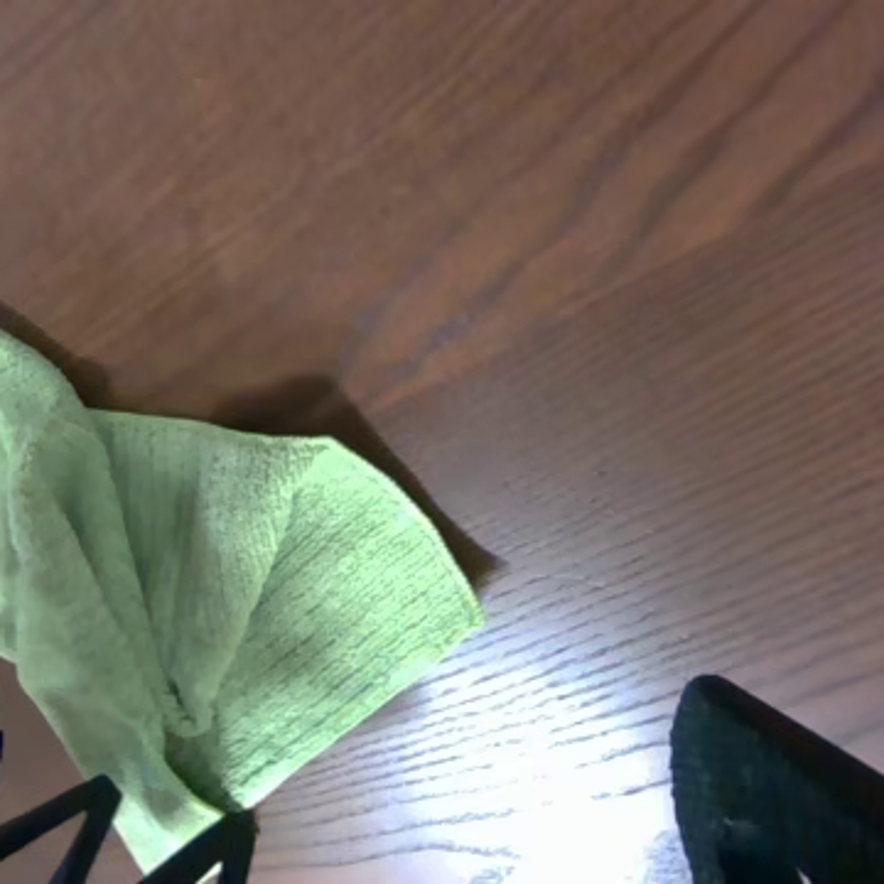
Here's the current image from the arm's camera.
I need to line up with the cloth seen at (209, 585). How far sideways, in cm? left by 4.8 cm
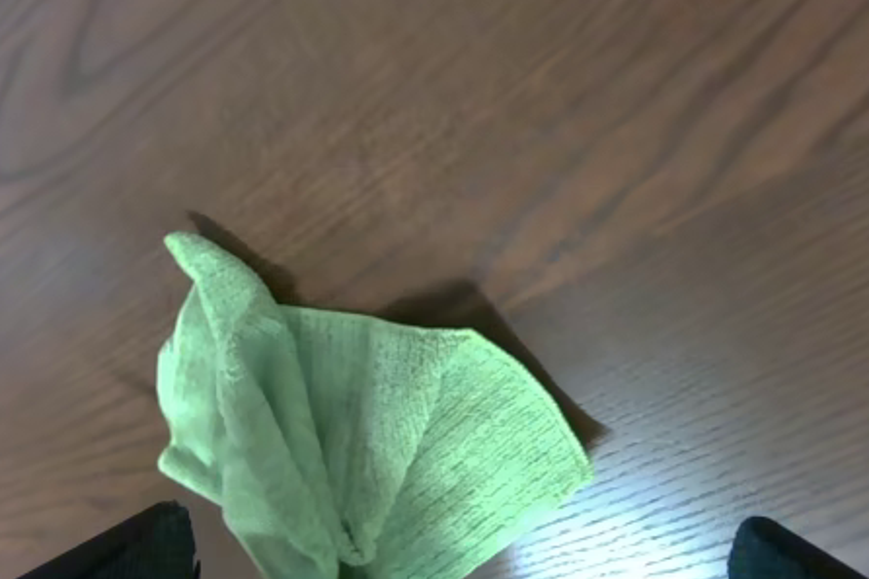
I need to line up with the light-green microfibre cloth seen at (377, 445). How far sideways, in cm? left by 4.2 cm
